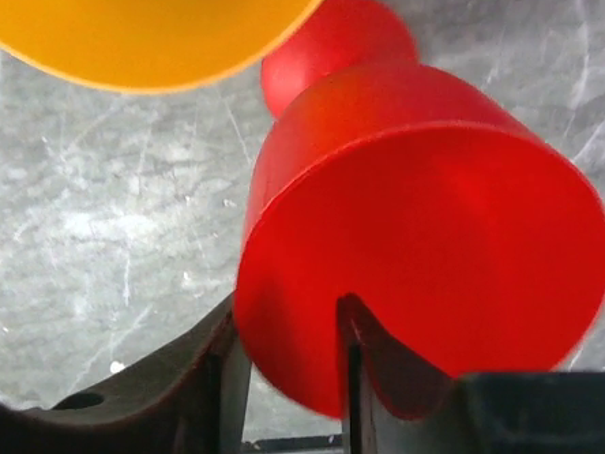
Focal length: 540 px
**Is the spot at pixel (82, 29) more than 7 in from where the picture was taken?**
No

**Compute the norm of the vector from the spot at pixel (215, 334) to the spot at pixel (205, 421). Report lengths in inches.**
1.0 in

**closer to camera: the spot at pixel (357, 355) or the spot at pixel (171, 420)?**
The spot at pixel (171, 420)

**What's the distance from my viewpoint to the spot at pixel (11, 205) (inches)?**
11.4 in

**What's the distance from my viewpoint to the spot at pixel (496, 202) (inches)?**
6.6 in

**The spot at pixel (205, 421) is how far from the camera (inches)?**
3.3 in

**How far is the spot at pixel (357, 355) away from the spot at pixel (171, 420) (inches)?**
1.6 in

**What's the distance to the spot at pixel (215, 334) from the camera position (inches)?**
4.2 in

